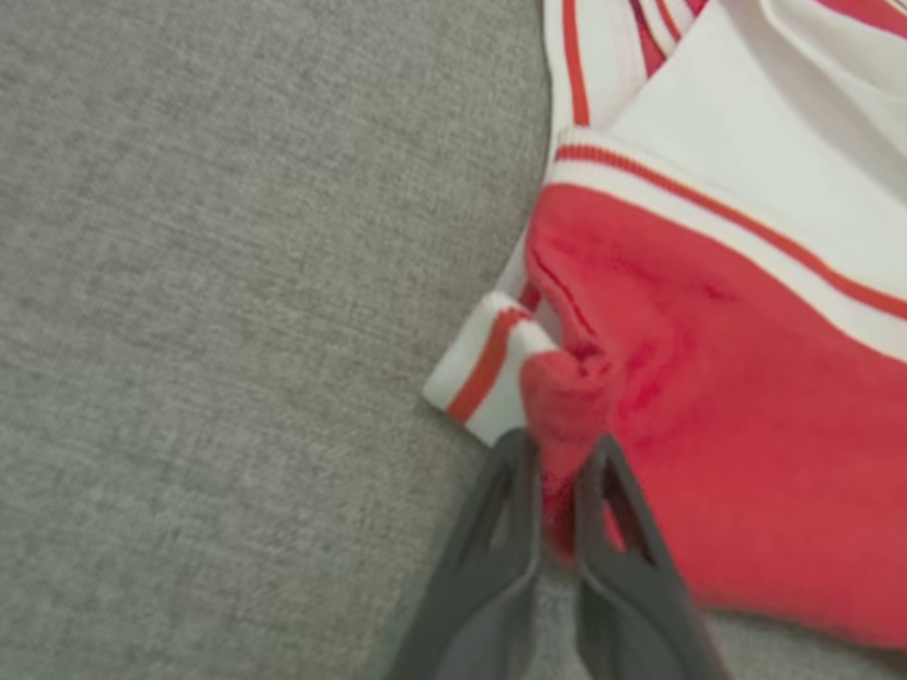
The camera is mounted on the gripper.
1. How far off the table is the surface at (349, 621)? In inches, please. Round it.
~0 inches.
